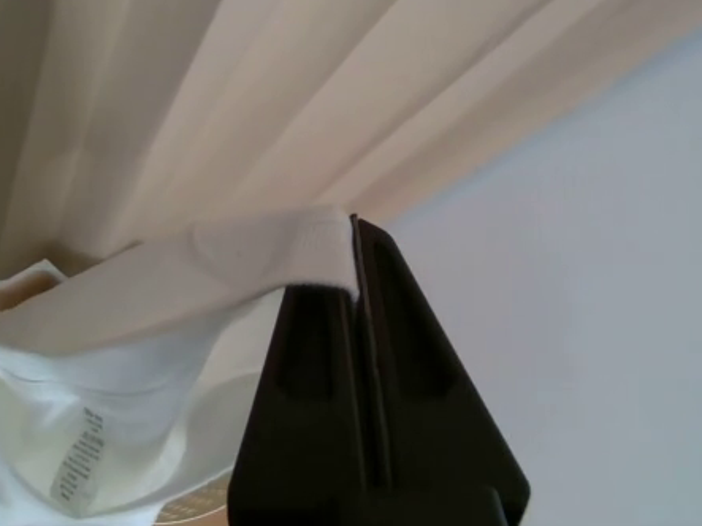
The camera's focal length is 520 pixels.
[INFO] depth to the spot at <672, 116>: 75.1cm
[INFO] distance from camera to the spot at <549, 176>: 88.7cm
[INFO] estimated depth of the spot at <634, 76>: 78.4cm
